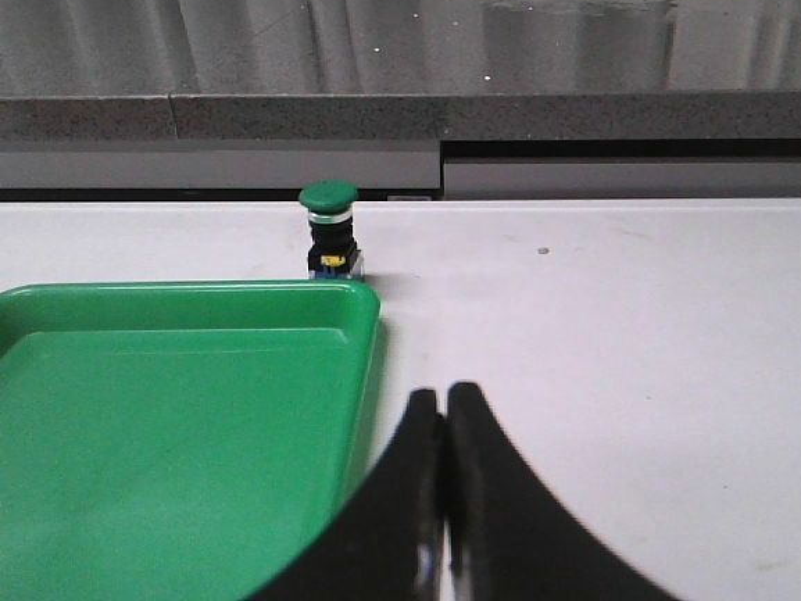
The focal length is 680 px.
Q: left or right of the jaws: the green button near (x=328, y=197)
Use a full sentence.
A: The side of the gripper that the green button near (x=328, y=197) is on is the left.
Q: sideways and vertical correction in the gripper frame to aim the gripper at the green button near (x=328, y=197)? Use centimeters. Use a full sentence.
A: To line the gripper up with the green button near (x=328, y=197) in its own frame, it should move 8 cm to the left and 5 cm down.
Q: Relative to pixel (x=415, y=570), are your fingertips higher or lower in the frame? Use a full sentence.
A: In the frame, the fingertips appear higher than pixel (x=415, y=570).
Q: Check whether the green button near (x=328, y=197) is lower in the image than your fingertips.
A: No.
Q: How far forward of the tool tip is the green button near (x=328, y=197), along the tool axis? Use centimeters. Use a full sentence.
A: In the pointing direction, the distance still to close between the jaws and the green button near (x=328, y=197) is 32 cm.
